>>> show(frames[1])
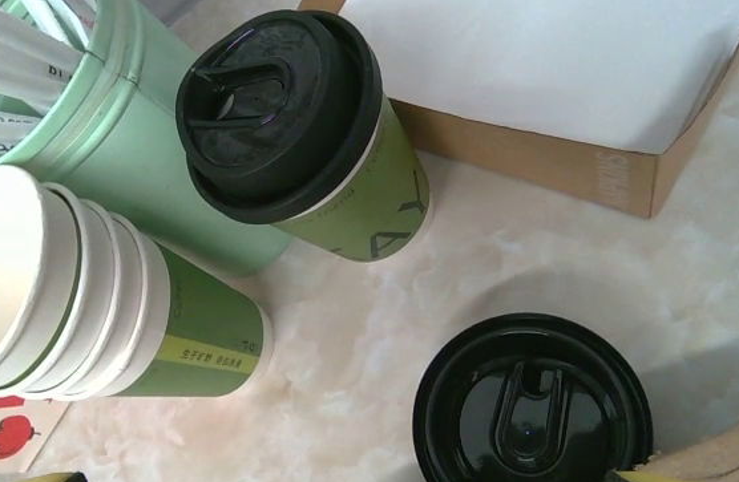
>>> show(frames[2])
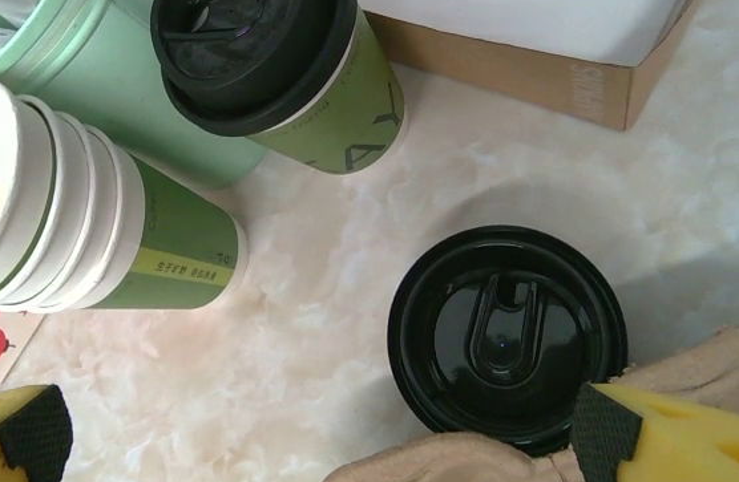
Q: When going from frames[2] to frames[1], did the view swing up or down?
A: Up.
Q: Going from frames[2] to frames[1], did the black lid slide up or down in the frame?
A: Down.
